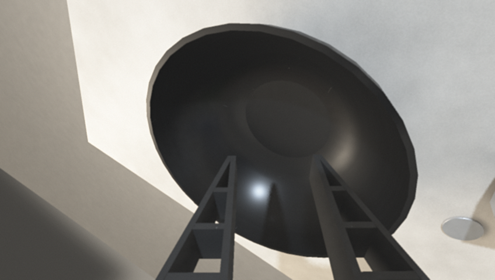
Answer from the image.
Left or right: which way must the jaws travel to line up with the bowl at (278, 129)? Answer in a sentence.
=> Measured against the claw, the bowl lies right.
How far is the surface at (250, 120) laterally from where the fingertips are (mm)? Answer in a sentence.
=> With respect to the gripper tips, the lateral displacement of the surface at (250, 120) is 10 mm left.
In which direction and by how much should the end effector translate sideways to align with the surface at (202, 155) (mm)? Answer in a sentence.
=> To be in line with the surface at (202, 155), the fingertips should slide 49 mm left.
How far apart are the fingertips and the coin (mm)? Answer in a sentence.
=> Measured from the fingertips, the coin is 161 mm away.
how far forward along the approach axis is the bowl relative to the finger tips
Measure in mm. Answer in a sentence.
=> The along-axis distance from the fingertips to the bowl works out to 80 mm.
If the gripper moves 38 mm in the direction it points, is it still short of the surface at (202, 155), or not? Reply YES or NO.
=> YES
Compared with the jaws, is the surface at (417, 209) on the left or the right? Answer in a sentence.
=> To grasp the surface at (417, 209), the jaws have to slide right.
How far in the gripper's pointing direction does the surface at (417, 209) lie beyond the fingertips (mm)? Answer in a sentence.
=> Along the tool axis, the surface at (417, 209) sits beyond the tool tip by 38 mm.
